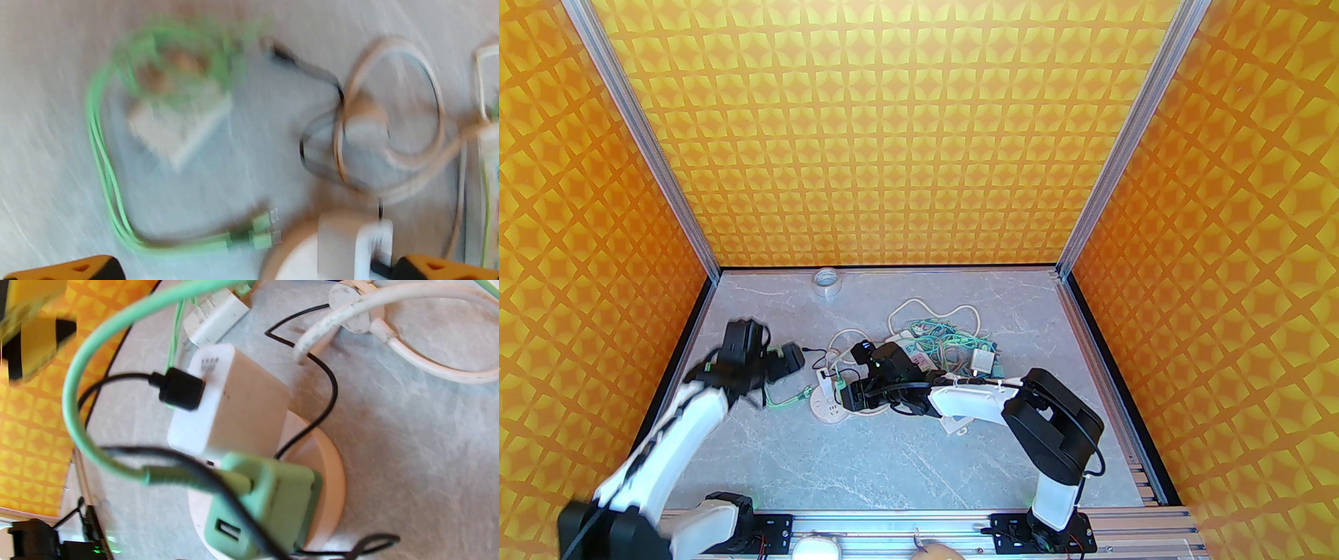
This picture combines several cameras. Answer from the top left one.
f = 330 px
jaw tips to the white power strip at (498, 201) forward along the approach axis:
12.6 centimeters
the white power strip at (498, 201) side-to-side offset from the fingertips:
right by 30.8 centimeters
